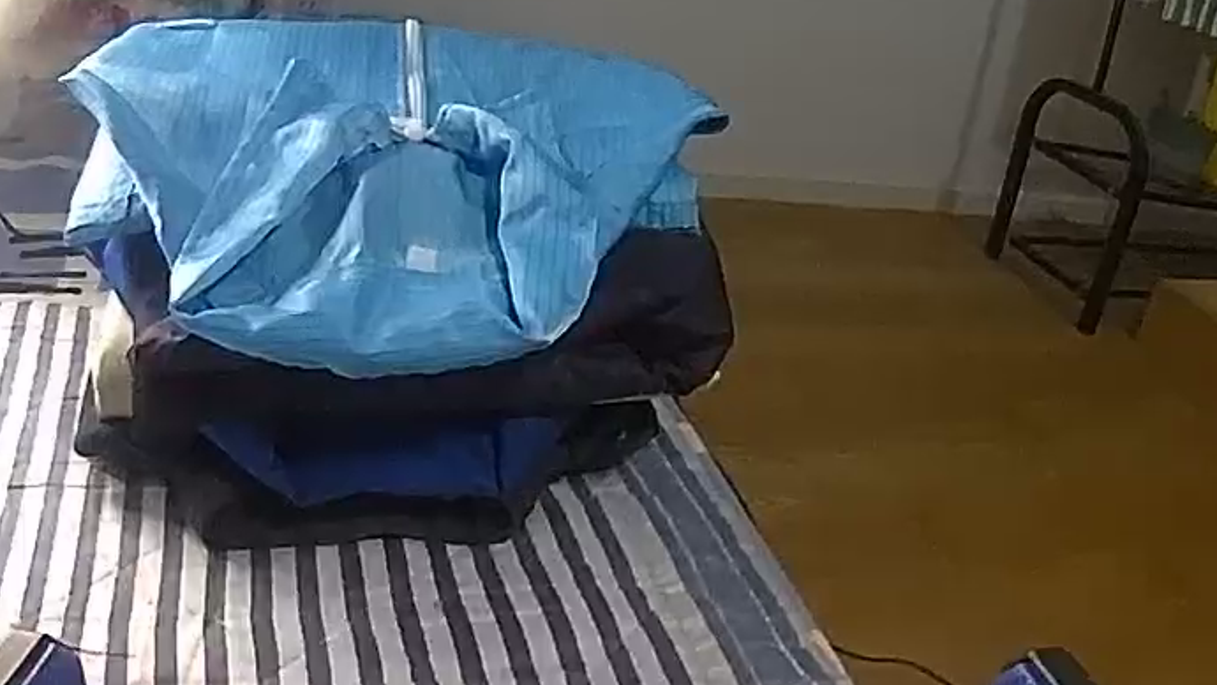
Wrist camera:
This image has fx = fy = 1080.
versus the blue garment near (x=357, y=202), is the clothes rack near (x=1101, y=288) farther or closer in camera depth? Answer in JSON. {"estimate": "farther"}
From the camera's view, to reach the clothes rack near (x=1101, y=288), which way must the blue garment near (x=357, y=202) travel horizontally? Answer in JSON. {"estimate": "right"}
